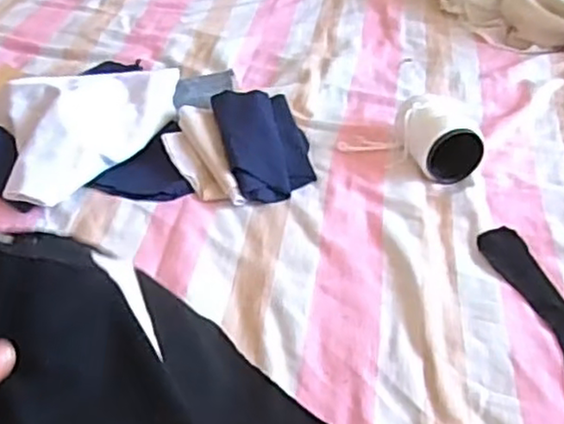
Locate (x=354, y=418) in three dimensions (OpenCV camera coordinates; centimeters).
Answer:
(5.1, 14.5, 48.6)

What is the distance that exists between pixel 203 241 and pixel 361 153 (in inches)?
8.41

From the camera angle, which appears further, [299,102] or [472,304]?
[299,102]

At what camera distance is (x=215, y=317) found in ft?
1.813

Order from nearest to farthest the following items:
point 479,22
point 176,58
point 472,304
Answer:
point 472,304
point 176,58
point 479,22

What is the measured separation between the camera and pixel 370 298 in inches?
22.54

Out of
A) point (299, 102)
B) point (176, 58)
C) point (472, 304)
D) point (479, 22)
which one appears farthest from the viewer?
point (479, 22)

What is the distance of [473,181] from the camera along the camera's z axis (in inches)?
27.83

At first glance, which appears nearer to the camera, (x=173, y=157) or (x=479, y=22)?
(x=173, y=157)

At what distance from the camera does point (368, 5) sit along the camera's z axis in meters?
1.054

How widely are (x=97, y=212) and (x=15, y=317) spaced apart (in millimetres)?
287

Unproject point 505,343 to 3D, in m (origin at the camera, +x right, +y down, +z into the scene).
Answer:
(0.175, 0.102, 0.539)

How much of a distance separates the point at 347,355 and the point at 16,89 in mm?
438

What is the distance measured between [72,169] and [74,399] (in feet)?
1.095

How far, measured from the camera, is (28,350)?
368mm

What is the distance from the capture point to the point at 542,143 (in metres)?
0.772

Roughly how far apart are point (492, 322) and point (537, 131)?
1.051ft

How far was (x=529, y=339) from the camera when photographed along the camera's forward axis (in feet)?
1.782

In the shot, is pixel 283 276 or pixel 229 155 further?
pixel 229 155

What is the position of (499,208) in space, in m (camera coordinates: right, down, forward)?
(0.217, -0.004, 0.680)

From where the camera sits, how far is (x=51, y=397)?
36.8cm

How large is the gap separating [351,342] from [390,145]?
275 mm

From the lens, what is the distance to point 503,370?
51.9 cm
